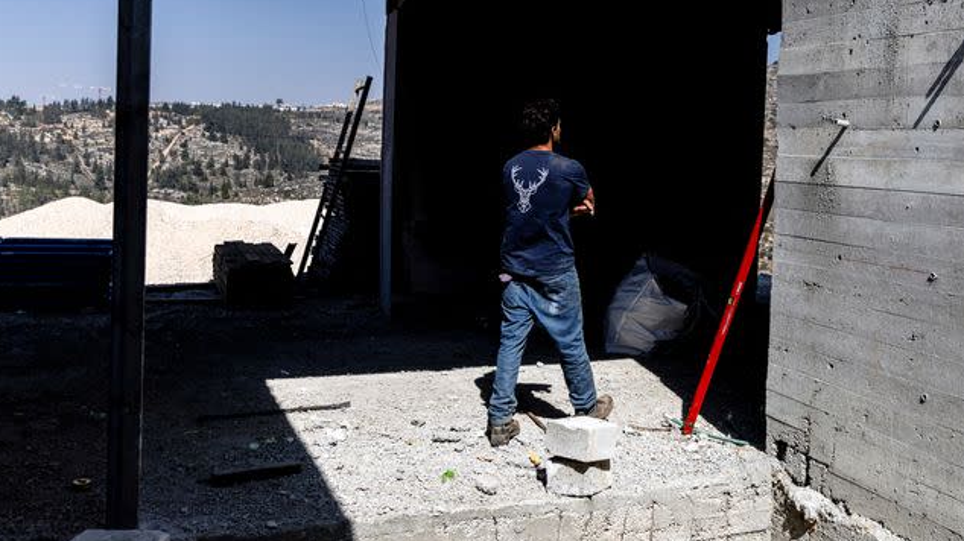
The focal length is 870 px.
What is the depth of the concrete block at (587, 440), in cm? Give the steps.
Edges: (544, 434), (617, 445)
True size ≈ 34.3 cm
Size in pixels = √((617 − 544)² + (445 − 434)²) = 74 px
Depth = focal length × true size ÷ size in pixels = 870 × 34.3 ÷ 74 = 403.3 cm
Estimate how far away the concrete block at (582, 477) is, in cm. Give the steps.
Edges: (545, 477), (611, 479)
True size ≈ 31.2 cm
Size in pixels = √((611 − 545)² + (479 − 477)²) = 66 px
Depth = focal length × true size ÷ size in pixels = 870 × 31.2 ÷ 66 = 411.3 cm
